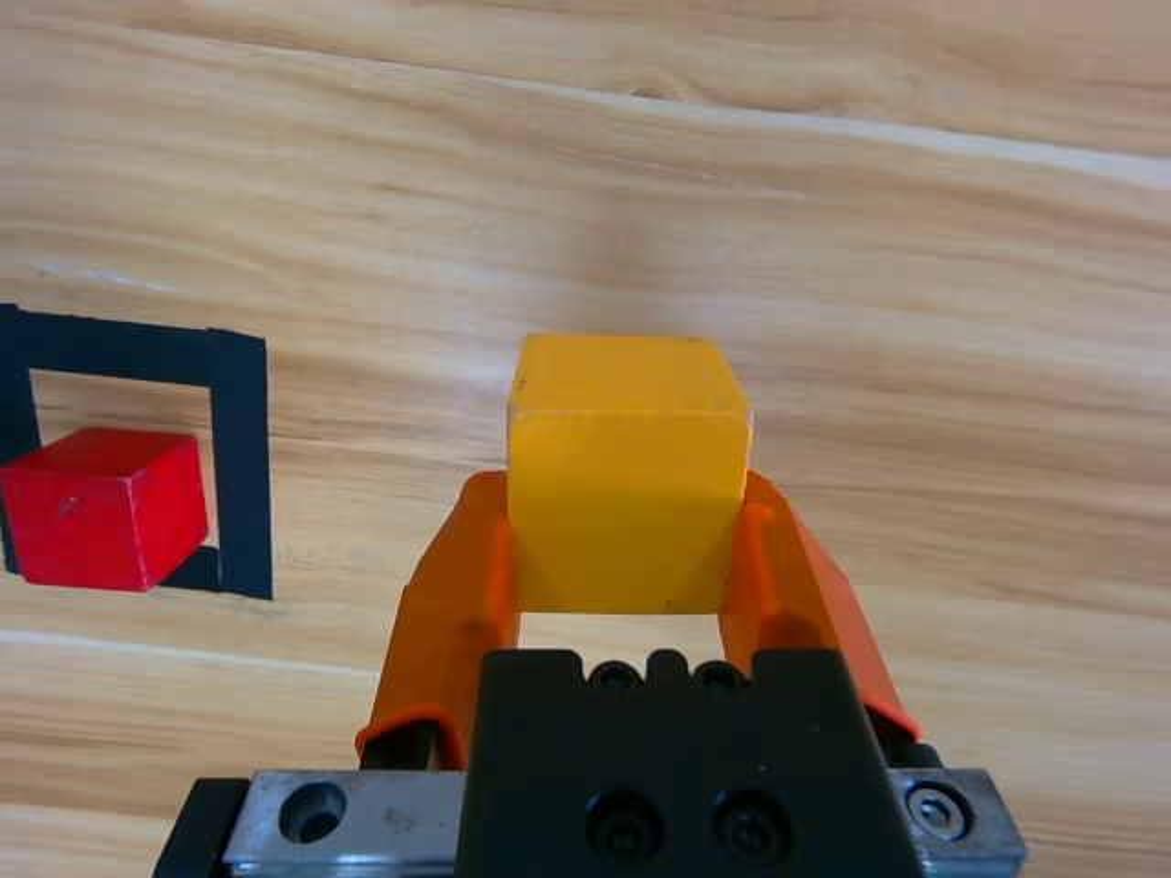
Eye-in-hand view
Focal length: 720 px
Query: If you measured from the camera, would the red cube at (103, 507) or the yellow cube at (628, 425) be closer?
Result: The yellow cube
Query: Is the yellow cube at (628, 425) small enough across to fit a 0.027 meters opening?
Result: Nope
